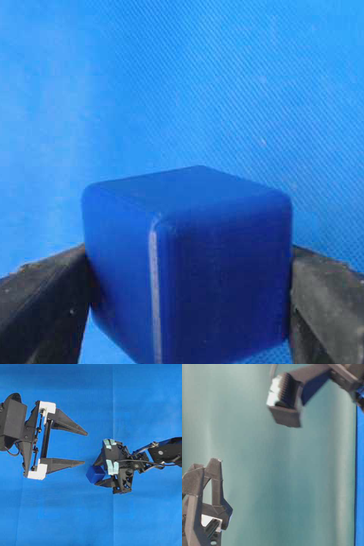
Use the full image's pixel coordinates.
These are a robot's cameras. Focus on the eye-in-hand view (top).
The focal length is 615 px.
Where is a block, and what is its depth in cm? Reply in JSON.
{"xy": [187, 268], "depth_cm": 11.6}
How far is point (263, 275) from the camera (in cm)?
12.7
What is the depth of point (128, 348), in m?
0.131
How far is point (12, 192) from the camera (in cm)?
21.9
